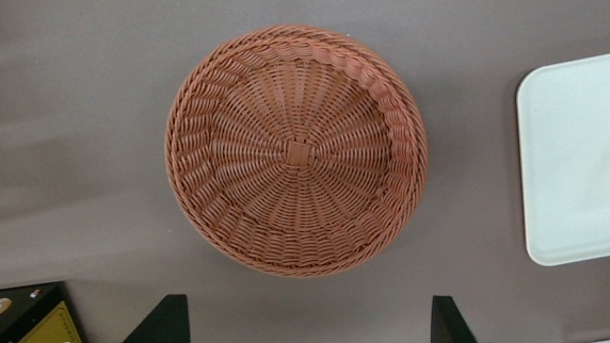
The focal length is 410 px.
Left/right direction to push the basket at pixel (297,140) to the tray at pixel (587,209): right.
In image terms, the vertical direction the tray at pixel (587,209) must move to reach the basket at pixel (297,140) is up.
